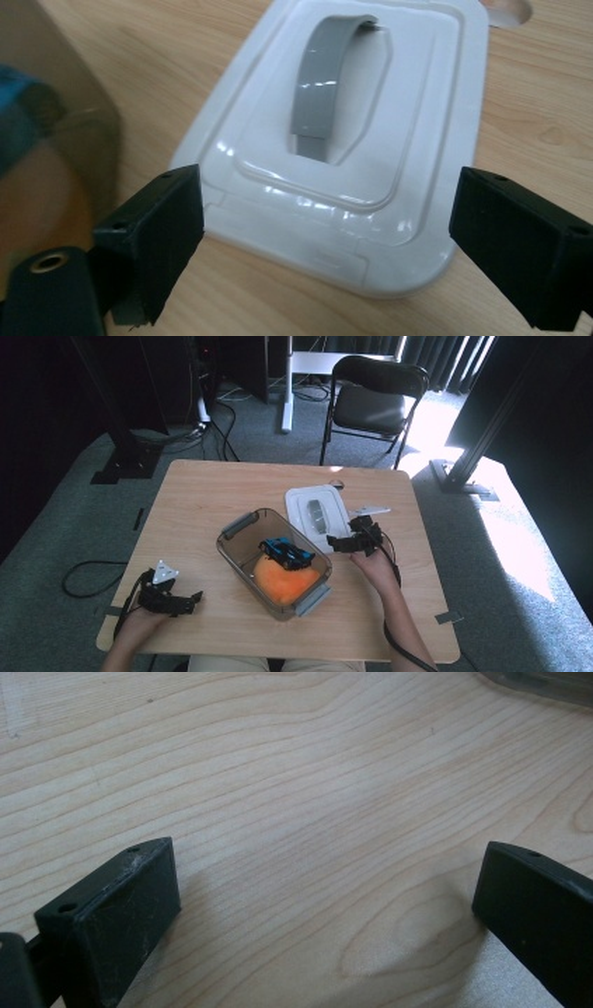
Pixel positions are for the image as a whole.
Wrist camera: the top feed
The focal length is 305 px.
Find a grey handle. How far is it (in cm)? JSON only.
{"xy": [329, 80], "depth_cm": 16.5}
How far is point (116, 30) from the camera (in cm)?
27.7
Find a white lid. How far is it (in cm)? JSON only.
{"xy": [336, 147], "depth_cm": 18.1}
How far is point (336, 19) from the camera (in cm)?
18.4
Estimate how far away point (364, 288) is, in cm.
14.8
